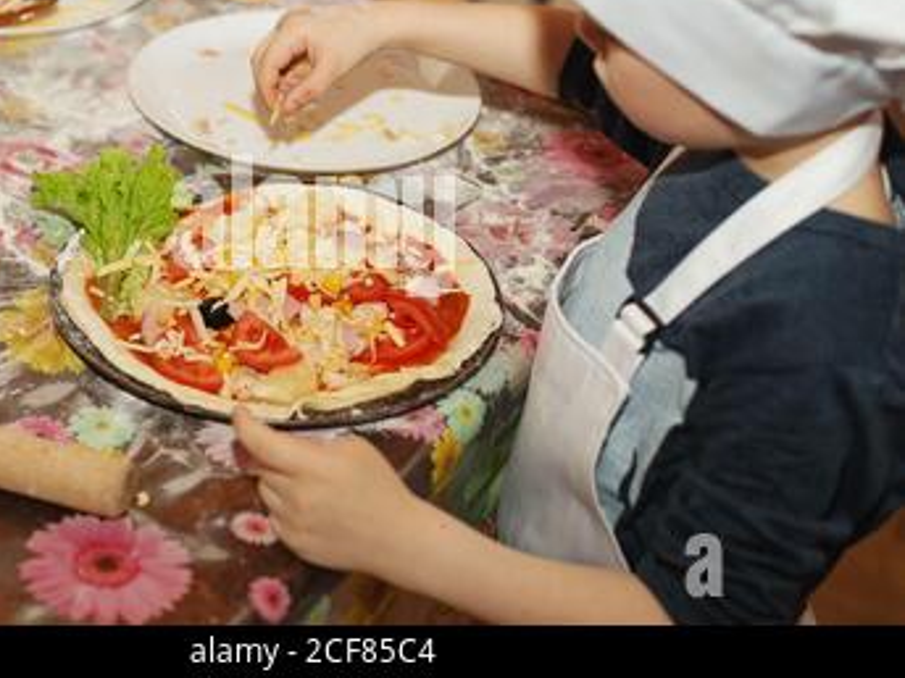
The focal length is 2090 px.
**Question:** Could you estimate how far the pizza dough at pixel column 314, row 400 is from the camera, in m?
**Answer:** around 1.186 m

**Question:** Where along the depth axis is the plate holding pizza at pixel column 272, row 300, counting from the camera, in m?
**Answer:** around 1.253 m

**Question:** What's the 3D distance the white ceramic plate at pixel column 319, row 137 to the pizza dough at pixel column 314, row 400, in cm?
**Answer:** around 30.2 cm

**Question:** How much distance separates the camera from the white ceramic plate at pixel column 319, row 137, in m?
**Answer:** around 1.439 m

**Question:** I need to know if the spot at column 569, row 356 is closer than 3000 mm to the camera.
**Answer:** yes

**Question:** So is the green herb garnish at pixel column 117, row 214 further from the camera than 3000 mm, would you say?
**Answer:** no

